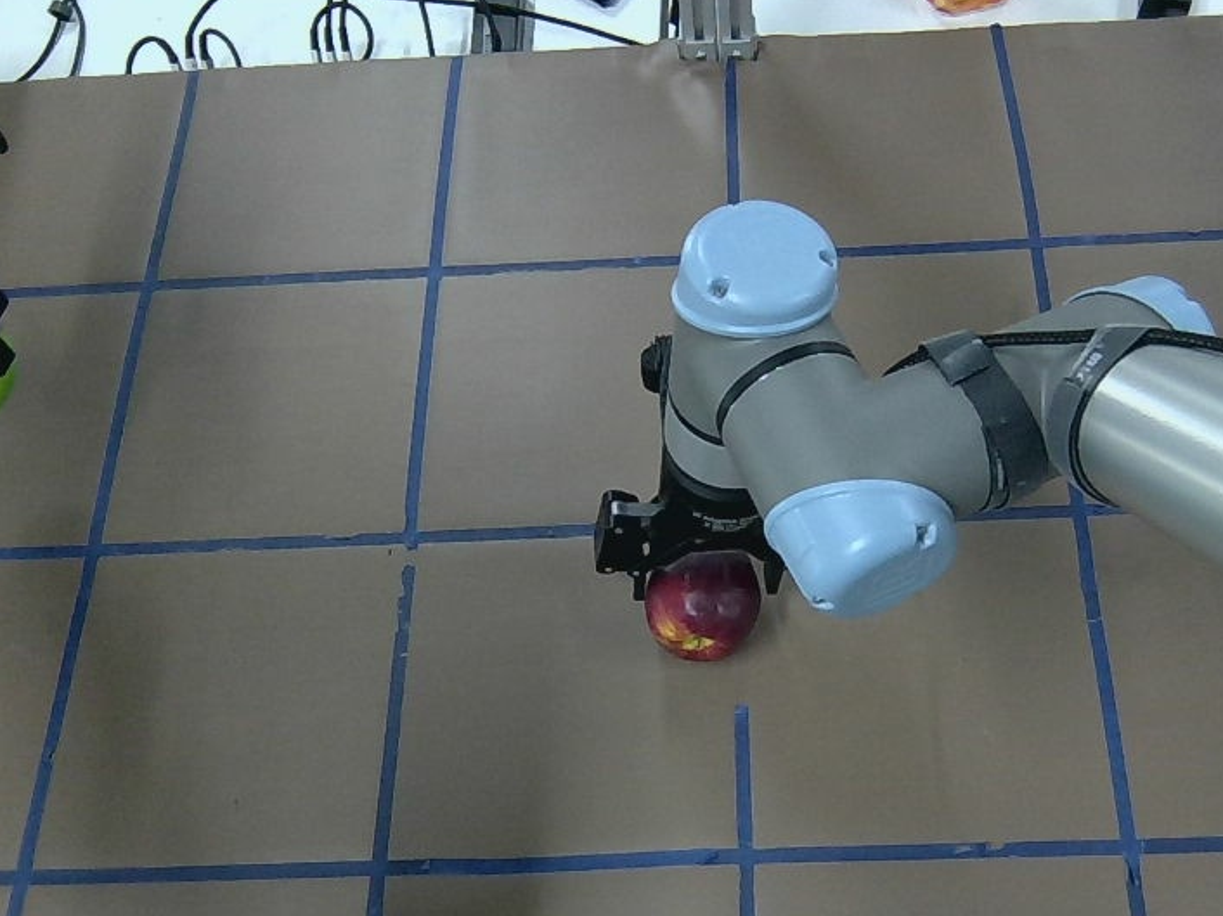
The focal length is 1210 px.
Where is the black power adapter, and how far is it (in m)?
(515, 32), 1.161 m
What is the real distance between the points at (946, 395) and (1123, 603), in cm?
36.9
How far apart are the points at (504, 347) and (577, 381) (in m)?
0.07
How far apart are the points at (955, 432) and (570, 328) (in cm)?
49.5
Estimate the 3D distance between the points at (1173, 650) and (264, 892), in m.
0.63
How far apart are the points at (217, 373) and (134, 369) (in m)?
0.07
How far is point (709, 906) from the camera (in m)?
0.77
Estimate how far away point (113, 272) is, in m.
1.01
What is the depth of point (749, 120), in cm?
103.8
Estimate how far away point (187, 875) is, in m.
0.80
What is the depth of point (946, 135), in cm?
102.5
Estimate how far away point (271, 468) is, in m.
0.93
